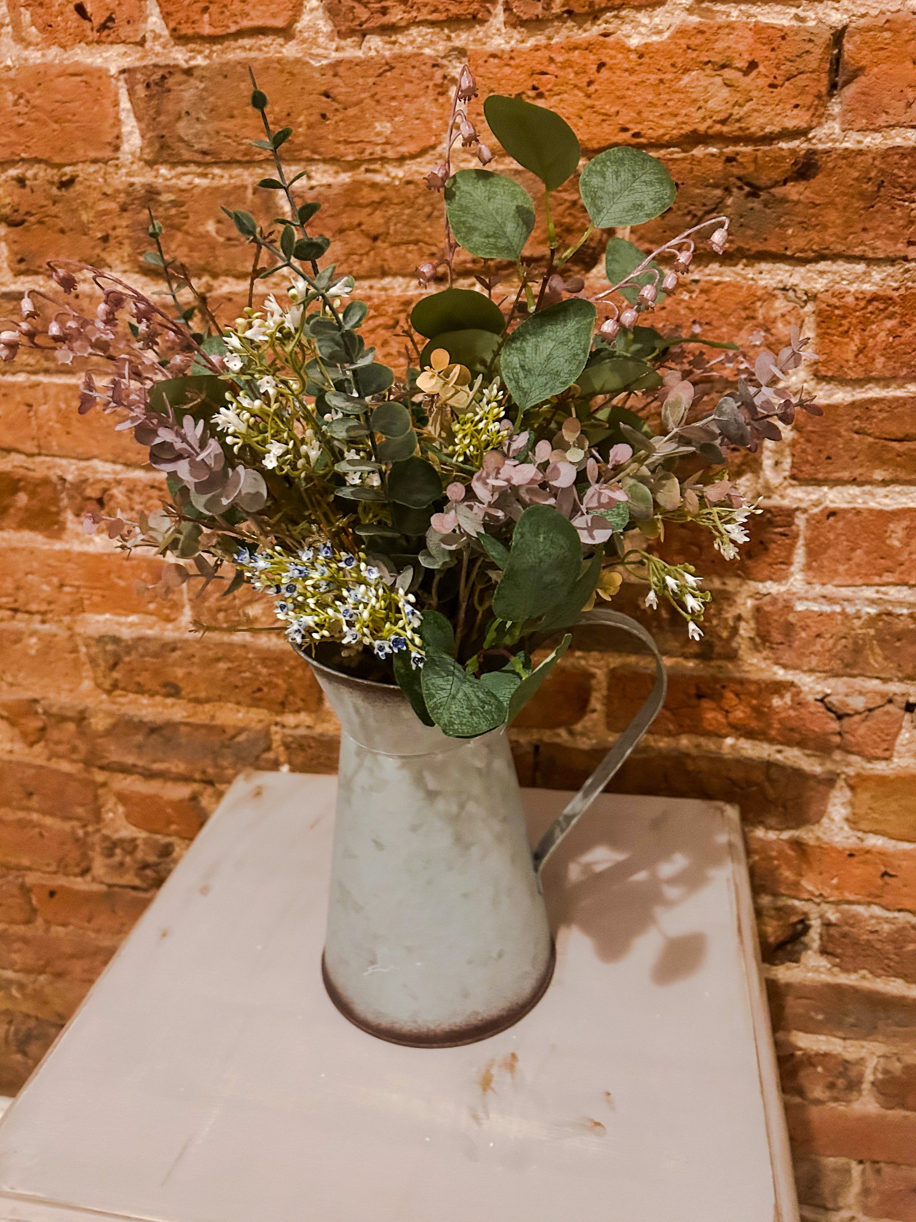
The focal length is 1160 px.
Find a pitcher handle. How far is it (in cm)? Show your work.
Position in the image: (617, 748)
Edges: (539, 875), (649, 633)
Size in the image = √((649 - 539)² + (875 - 633)²) = 266 px
Physical size ≈ 15.0 cm
Depth = focal length · physical size / size in the image = 1160 · 15.0 / 266 = 65.4 cm
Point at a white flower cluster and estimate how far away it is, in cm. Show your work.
Position in the image: (337, 599)
Edges: (235, 557), (418, 633)
Size in the image = √((418 - 235)² + (633 - 557)²) = 198 px
Physical size ≈ 9.0 cm
Depth = focal length · physical size / size in the image = 1160 · 9.0 / 198 = 52.7 cm
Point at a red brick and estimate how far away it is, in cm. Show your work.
Position in the image: (676, 72)
Edges: (480, 84), (824, 79)
Size in the image = √((824 - 480)² + (84 - 79)²) = 344 px
Physical size ≈ 19.9 cm
Depth = focal length · physical size / size in the image = 1160 · 19.9 / 344 = 67.1 cm
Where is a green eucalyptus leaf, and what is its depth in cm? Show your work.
Position in the image: (539, 565)
Edges: (514, 622), (559, 513)
Size in the image = √((559 - 514)² + (622 - 513)²) = 118 px
Physical size ≈ 5.0 cm
Depth = focal length · physical size / size in the image = 1160 · 5.0 / 118 = 49.2 cm
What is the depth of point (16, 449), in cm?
84.5
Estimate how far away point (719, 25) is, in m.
0.657
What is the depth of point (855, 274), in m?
0.694
